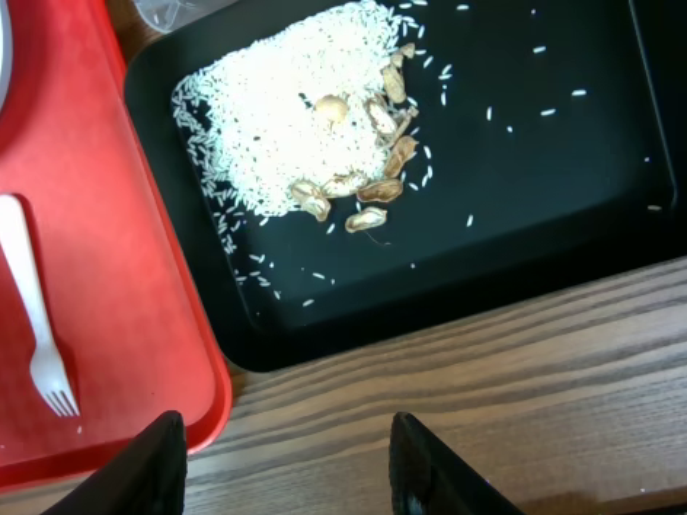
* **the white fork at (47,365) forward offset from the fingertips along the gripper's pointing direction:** 191mm
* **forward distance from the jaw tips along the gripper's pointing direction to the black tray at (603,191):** 176mm
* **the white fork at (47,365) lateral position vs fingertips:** left 166mm
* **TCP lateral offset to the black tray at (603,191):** right 170mm
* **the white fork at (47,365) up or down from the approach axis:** down
